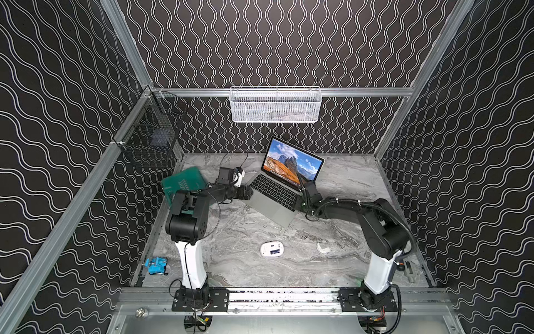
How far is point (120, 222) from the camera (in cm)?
77.0
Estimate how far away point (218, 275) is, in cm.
81.7
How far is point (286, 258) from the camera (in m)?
0.857
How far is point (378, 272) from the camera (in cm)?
59.4
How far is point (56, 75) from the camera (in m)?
0.528
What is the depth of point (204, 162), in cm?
120.0
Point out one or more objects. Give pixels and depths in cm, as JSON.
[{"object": "black wire basket", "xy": [153, 131], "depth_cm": 99.0}, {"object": "white wire mesh basket", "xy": [268, 104], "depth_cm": 104.2}, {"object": "aluminium base rail", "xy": [236, 301], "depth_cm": 76.8}]
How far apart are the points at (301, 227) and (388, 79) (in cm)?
77.3
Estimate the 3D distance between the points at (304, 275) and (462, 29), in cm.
105.8
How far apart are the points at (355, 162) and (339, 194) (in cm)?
26.6
